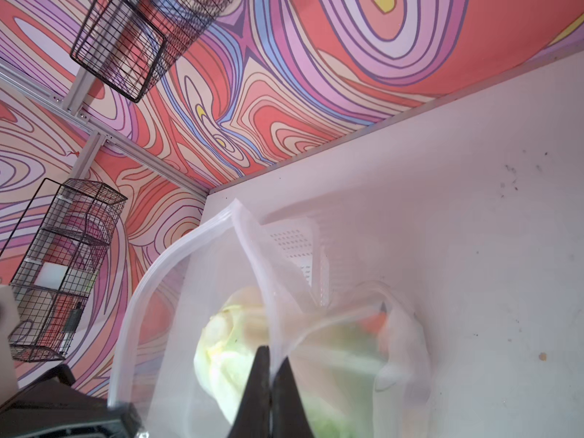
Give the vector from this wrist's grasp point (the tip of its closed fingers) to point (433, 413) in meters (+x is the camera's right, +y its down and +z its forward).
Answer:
(0.182, 0.175, 0.225)

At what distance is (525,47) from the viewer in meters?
0.423

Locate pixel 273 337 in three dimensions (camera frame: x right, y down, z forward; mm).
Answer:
(-7, 40, 87)

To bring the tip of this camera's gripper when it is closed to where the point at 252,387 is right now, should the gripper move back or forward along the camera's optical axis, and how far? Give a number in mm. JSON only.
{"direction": "back", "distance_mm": 23}

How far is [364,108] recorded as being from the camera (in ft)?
1.814

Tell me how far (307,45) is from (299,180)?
0.276 m

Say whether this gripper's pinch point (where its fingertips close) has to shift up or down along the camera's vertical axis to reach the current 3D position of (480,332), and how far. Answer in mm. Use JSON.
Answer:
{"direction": "down", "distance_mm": 82}

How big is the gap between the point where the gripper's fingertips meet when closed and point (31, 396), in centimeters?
17.2

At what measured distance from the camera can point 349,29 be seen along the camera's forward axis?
0.427 meters

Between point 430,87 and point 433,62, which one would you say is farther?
point 430,87

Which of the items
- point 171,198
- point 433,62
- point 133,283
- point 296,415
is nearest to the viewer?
point 296,415

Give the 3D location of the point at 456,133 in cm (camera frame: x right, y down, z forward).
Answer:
(27.8, -13.8, 44.4)

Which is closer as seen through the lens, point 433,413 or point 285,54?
point 433,413

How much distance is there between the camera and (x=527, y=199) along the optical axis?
352 millimetres

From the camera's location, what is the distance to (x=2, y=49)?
0.509 meters

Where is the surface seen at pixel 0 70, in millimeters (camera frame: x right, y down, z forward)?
(-697, -334, 526)

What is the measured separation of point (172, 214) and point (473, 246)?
2.728ft

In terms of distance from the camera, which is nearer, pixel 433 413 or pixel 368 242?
pixel 433 413

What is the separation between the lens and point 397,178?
475 millimetres

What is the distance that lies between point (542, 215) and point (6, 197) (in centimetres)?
100.2

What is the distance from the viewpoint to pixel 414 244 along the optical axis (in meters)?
0.410

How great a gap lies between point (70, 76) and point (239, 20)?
18.27 inches

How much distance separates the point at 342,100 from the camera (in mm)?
543

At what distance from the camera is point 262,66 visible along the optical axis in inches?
19.76

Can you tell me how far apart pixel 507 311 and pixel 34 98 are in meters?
1.037

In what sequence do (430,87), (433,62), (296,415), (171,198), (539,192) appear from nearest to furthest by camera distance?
1. (296,415)
2. (539,192)
3. (433,62)
4. (430,87)
5. (171,198)

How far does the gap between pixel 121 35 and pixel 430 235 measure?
624 mm
